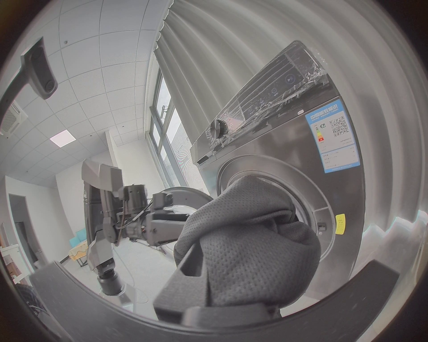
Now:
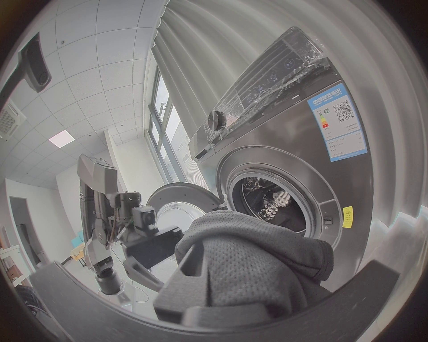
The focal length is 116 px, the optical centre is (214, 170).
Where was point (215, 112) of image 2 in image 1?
[217, 121]
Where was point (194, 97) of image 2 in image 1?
[196, 102]
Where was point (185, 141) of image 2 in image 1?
[185, 144]
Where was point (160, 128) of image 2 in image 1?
[161, 130]
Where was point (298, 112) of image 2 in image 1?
[296, 126]
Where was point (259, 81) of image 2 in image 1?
[260, 95]
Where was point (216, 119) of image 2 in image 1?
[218, 128]
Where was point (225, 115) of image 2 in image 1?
[227, 124]
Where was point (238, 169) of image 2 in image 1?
[238, 176]
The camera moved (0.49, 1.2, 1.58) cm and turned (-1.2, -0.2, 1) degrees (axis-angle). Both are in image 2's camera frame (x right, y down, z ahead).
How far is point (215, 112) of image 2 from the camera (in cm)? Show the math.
In image 1: (217, 121)
Lens distortion: too large to triangulate
Depth by eye ≈ 30.0 cm
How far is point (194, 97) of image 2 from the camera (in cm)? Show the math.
In image 1: (196, 102)
Lens distortion: too large to triangulate
Depth by eye ≈ 94.2 cm
